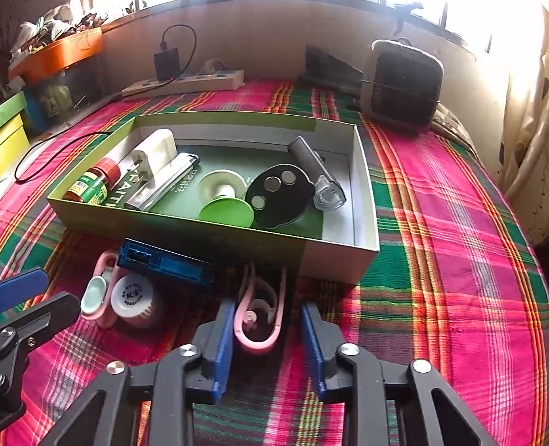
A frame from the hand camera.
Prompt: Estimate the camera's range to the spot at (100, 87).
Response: Measured from the camera, the spot at (100, 87) is 45.7 centimetres away.

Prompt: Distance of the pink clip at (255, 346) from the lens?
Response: Seen from the camera, the pink clip at (255, 346) lies at a depth of 10.0 centimetres.

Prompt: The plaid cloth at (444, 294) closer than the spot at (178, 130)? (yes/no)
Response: yes

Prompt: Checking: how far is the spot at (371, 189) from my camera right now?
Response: The distance from the camera to the spot at (371, 189) is 14.3 centimetres.

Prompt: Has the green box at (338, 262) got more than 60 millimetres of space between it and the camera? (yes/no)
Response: yes

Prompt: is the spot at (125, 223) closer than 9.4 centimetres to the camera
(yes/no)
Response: no

